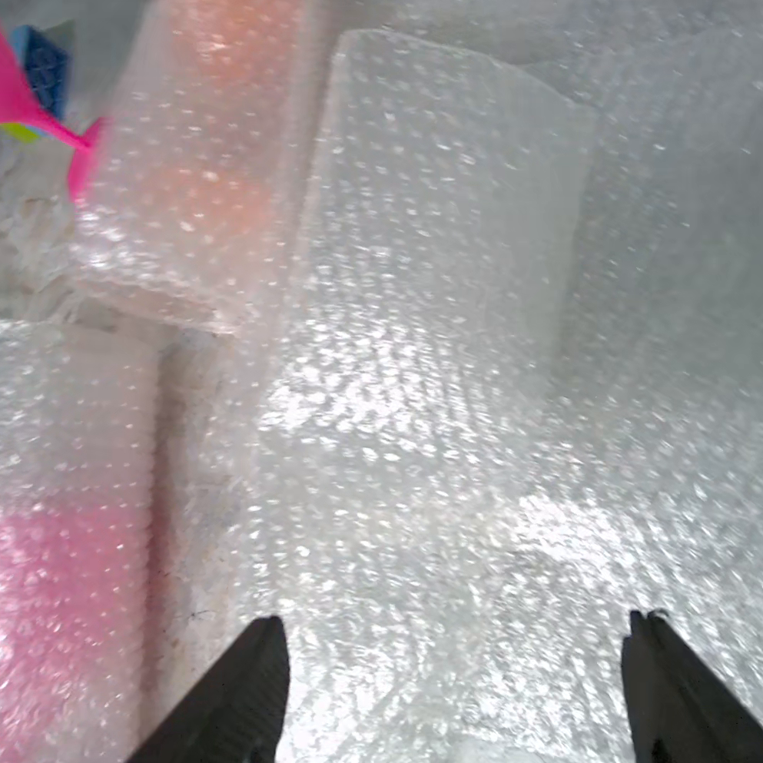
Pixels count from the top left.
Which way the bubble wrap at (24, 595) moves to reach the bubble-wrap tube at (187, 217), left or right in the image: right.
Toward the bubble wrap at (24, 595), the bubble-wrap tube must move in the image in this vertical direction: down.
